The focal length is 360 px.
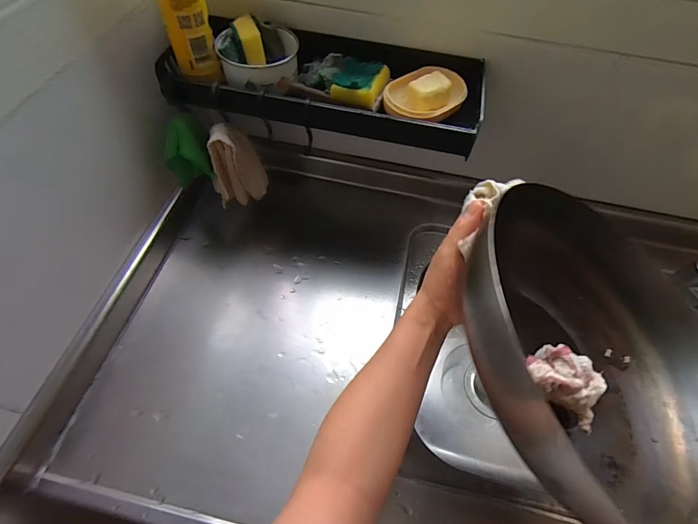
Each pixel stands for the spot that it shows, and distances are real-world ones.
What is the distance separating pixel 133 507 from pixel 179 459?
6.3 centimetres

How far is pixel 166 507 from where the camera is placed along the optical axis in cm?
42.8

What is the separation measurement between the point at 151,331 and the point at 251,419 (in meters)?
0.223

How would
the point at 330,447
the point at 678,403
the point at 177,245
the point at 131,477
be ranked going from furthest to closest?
1. the point at 177,245
2. the point at 131,477
3. the point at 678,403
4. the point at 330,447

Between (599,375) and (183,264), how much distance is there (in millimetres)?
588

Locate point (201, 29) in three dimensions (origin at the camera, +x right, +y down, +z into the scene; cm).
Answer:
(-17.9, -28.1, 44.0)

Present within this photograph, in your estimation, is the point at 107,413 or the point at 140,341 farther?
the point at 140,341

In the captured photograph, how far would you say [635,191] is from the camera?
2.495 ft

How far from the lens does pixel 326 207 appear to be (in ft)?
2.481

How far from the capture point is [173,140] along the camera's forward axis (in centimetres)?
49.5

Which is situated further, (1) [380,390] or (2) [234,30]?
(2) [234,30]

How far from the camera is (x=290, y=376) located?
50.5 cm

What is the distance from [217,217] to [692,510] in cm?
68.2

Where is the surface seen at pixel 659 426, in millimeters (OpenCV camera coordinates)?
(313, 166, 368)

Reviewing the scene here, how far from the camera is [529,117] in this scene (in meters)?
0.707

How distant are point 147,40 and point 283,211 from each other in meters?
0.335

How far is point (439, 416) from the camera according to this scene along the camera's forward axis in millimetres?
660

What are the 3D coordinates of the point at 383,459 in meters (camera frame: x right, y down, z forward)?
(0.032, 0.183, 0.337)

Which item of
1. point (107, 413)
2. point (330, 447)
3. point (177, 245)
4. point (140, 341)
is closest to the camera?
point (330, 447)

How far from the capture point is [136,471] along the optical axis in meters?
0.443

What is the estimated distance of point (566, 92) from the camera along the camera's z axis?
2.244 feet

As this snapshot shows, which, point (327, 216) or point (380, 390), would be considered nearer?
point (380, 390)

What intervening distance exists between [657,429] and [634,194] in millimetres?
580
